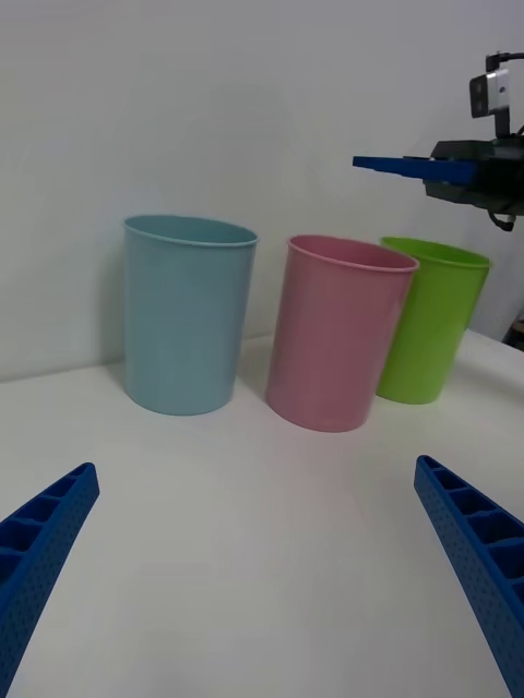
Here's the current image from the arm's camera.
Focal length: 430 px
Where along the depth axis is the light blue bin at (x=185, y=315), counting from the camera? Roughly 45.2 cm from the viewpoint.
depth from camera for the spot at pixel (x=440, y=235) That's 94.5 cm.
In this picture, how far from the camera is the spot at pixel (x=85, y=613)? 29.3 cm or so.
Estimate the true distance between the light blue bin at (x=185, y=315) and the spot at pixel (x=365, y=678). They're about 34.2 cm apart.
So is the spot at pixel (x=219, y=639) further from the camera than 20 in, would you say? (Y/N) N.
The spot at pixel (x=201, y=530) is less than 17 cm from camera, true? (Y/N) N.
